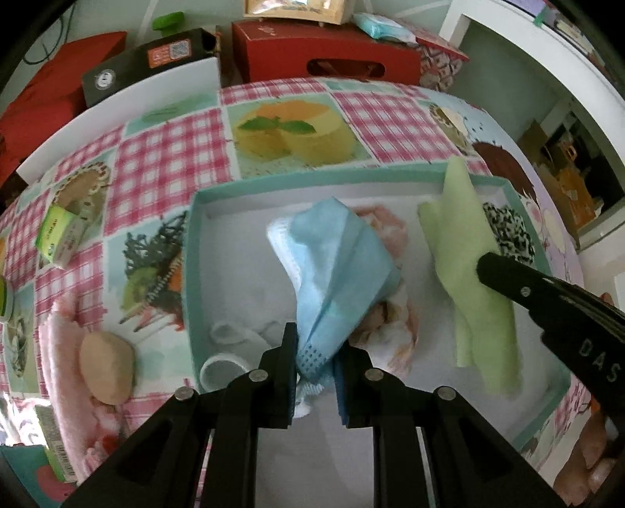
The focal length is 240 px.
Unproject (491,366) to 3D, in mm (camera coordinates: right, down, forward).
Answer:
(103, 56, 101)

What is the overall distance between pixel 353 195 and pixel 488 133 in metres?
0.286

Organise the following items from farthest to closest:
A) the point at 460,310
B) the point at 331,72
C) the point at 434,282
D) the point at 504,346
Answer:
the point at 331,72 → the point at 434,282 → the point at 460,310 → the point at 504,346

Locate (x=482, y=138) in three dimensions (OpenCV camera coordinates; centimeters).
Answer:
(23.9, -18.3, 23.5)

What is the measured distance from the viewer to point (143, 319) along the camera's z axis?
12.6 cm

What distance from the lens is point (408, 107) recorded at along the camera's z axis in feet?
0.765

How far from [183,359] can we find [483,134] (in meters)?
0.422

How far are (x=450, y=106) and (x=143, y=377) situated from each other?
1.548 feet

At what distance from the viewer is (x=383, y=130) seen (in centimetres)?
20.9

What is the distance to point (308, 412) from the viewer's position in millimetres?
109

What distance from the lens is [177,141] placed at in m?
0.176

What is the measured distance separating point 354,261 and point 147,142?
0.758ft

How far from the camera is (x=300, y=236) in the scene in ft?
0.355

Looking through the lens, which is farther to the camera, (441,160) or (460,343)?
(441,160)

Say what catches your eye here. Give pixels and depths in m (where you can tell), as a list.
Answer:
- teal-rimmed box (190, 274): 0.114 m
- small green packet (63, 235)
- counter (168, 164): 0.167 m
- blue face mask (340, 274): 0.097 m
- pink towel (63, 352)
- pinkish cloth (395, 336): 0.113 m

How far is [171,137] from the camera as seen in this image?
177 millimetres

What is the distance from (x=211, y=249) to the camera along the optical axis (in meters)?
0.143

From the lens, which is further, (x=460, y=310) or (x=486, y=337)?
(x=460, y=310)
